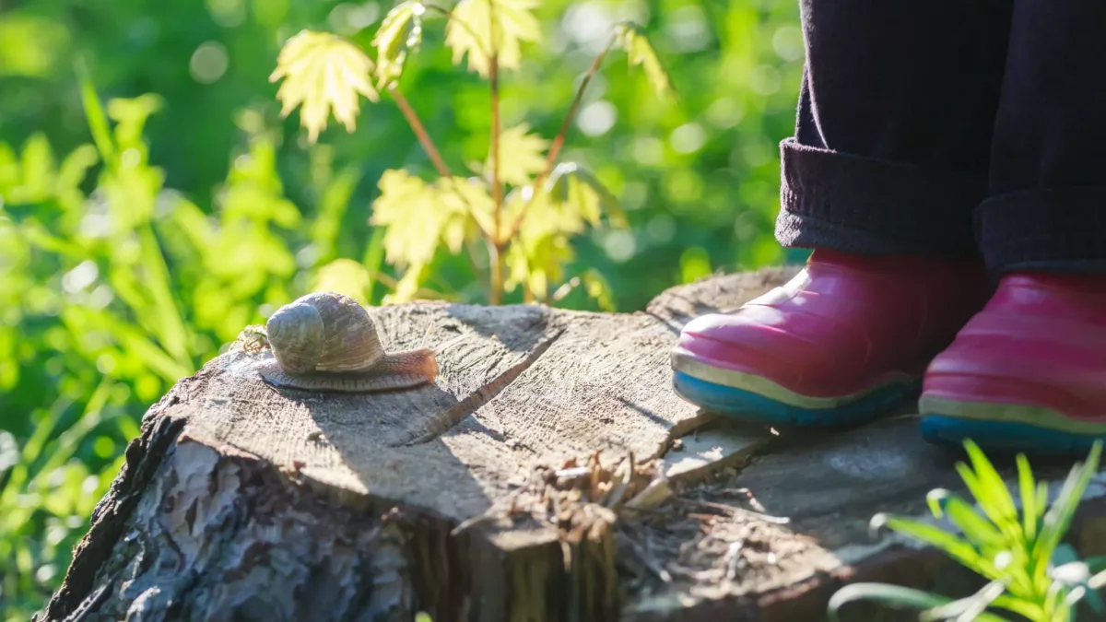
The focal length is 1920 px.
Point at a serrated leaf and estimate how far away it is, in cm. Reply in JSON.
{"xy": [426, 220], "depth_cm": 105.0}
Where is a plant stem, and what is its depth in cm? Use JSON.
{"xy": [562, 136], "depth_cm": 105.6}
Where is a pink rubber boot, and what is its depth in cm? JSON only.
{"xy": [829, 340], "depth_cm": 80.0}
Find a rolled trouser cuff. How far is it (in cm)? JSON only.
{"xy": [873, 205], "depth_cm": 81.8}
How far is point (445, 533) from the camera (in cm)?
70.3
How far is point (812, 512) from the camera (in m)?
0.720
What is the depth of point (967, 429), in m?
0.742
